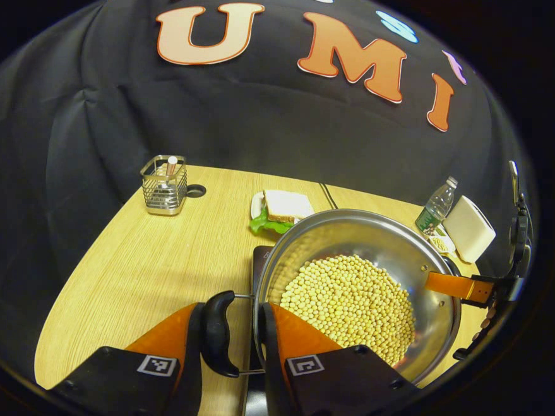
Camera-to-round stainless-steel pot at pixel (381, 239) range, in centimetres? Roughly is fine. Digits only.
25

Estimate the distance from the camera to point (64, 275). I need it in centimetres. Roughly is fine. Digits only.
34

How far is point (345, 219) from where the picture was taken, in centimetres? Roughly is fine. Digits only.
23

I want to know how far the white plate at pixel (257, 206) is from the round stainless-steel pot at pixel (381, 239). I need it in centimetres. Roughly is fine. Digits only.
27

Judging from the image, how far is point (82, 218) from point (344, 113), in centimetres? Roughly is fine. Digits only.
92

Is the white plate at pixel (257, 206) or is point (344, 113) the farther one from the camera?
point (344, 113)

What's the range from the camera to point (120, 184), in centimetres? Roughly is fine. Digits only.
56

